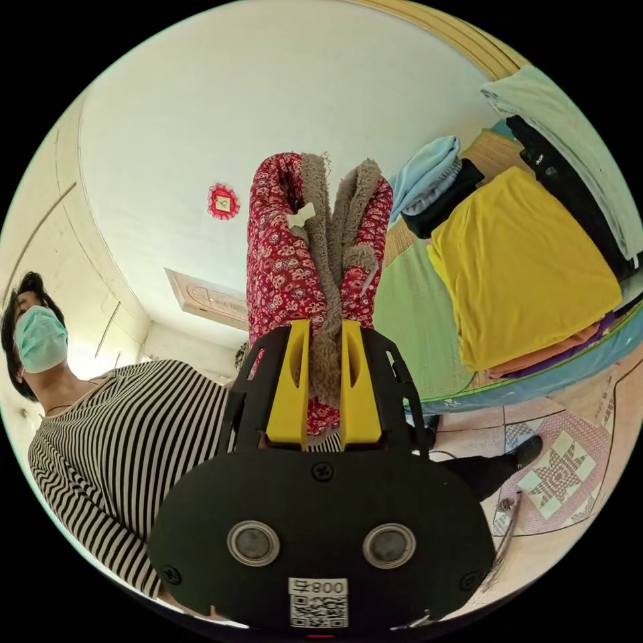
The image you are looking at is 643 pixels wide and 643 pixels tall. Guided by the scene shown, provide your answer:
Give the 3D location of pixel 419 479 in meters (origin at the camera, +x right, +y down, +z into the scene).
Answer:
(0.029, 0.046, 0.041)

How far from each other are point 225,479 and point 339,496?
0.033 meters

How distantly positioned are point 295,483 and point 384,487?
25 mm

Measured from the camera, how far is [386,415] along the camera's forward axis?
2.60 inches

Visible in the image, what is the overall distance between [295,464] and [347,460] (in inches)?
0.60

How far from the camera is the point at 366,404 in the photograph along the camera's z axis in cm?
7.1

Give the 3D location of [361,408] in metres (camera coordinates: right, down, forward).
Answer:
(0.015, 0.032, 0.069)

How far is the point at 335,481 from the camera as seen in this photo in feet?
0.138

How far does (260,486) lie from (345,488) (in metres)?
0.024

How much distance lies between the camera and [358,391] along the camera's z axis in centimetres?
7.5

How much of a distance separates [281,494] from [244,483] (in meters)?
0.011

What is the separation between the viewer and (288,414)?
0.067m

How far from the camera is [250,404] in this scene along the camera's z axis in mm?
68

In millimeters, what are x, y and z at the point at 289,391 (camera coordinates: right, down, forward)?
(-14, 26, 74)

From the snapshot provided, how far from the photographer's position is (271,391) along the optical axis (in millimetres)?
73

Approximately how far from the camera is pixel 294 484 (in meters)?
0.041

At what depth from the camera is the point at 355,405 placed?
7.0cm
